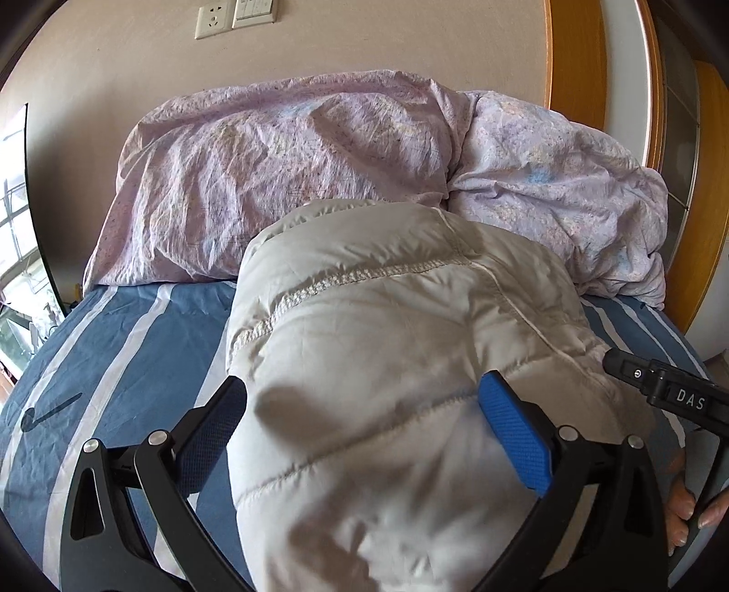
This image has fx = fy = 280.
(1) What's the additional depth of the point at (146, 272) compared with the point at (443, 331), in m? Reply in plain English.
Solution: Around 0.173 m, I think.
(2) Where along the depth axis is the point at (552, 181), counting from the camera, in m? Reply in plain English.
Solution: Around 0.329 m.
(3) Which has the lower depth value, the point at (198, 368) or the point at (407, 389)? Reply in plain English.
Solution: The point at (407, 389) is in front.
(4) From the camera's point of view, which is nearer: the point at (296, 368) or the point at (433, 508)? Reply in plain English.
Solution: Going with the point at (433, 508).
